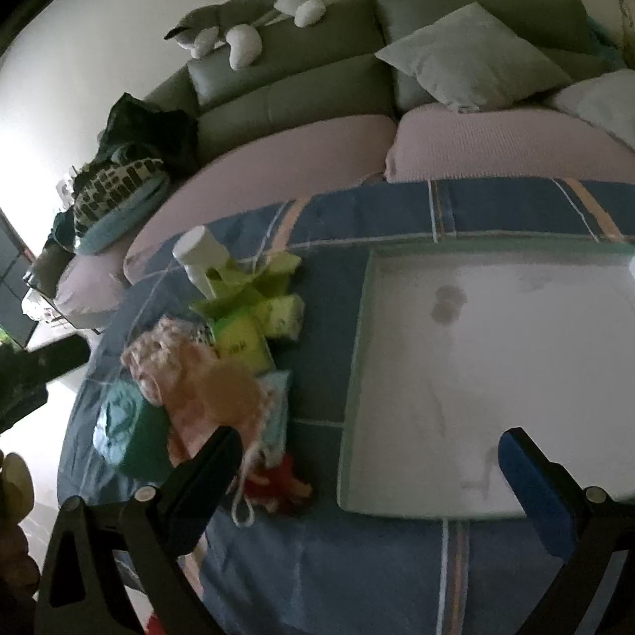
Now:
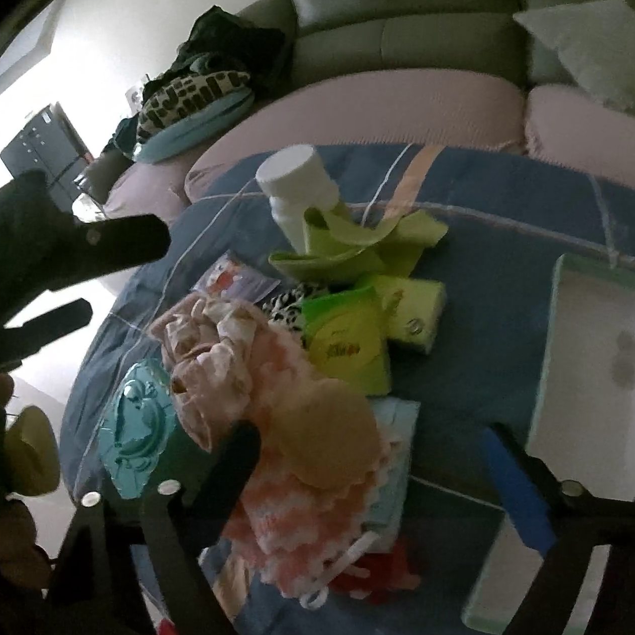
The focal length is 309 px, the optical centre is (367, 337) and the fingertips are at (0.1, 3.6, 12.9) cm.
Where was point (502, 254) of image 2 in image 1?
[345, 264]
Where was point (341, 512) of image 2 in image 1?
[245, 440]
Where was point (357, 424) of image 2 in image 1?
[241, 380]
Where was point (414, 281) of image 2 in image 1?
[280, 298]
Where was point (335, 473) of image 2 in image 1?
[234, 410]
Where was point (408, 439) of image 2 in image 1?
[283, 391]
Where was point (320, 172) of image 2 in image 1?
[213, 243]
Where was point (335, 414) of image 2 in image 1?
[227, 374]
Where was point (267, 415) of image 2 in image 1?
[192, 385]
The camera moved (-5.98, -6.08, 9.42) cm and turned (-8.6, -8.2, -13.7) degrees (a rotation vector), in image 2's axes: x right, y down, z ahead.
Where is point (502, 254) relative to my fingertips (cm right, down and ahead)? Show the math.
Same point in image 1: (345, 264)
Lens distortion: too large to triangulate
Depth by eye ≈ 21.9 cm
Right of the camera ≈ 10.6 cm
Down from the camera ≈ -6.5 cm
From the fingertips = (right, down, depth) - fingertips = (10.6, -6.5, 21.9) - (0.1, 3.6, 12.9) = (10.5, -10.1, 9.0) cm
Between the fingers? no
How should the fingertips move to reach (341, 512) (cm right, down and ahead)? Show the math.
Same point in image 1: (245, 440)
Lens distortion: too large to triangulate
Depth by eye ≈ 13.6 cm
Right of the camera ≈ -1.3 cm
Down from the camera ≈ 8.8 cm
From the fingertips = (right, down, depth) - fingertips = (-1.3, 8.8, 13.6) - (0.1, 3.6, 12.9) = (-1.4, 5.2, 0.7) cm
Between the fingers? no
